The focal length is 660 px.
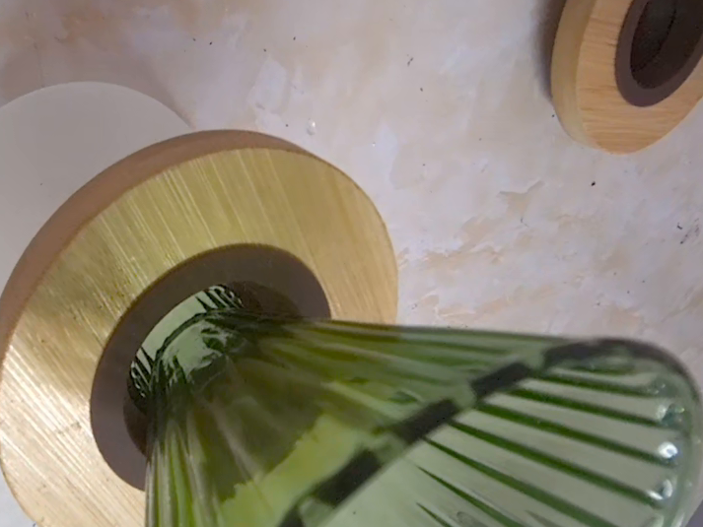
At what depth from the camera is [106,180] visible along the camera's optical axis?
0.12 meters

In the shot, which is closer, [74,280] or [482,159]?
[74,280]

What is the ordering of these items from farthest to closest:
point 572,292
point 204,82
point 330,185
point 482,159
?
1. point 572,292
2. point 482,159
3. point 204,82
4. point 330,185

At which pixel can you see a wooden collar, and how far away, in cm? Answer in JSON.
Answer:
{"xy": [169, 234], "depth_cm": 12.3}

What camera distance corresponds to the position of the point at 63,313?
0.376 ft

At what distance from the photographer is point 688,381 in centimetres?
11.0

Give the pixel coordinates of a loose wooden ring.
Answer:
(655, 20)

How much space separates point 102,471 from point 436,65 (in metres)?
0.21

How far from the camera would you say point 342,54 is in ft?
0.85

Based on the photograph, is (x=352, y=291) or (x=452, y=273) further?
(x=452, y=273)

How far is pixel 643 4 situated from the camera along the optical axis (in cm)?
31.0

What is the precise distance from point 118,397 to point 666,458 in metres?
0.09

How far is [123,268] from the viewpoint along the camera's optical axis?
11.9cm

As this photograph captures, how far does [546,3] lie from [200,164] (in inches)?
9.30

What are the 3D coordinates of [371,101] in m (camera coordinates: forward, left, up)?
(0.276, -0.004, 0.059)

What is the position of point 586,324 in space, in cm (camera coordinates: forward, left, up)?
(44.9, -12.6, -3.4)

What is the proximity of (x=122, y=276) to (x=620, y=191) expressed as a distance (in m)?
0.34

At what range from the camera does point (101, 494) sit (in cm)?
13.7

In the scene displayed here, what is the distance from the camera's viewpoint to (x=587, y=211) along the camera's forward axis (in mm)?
400
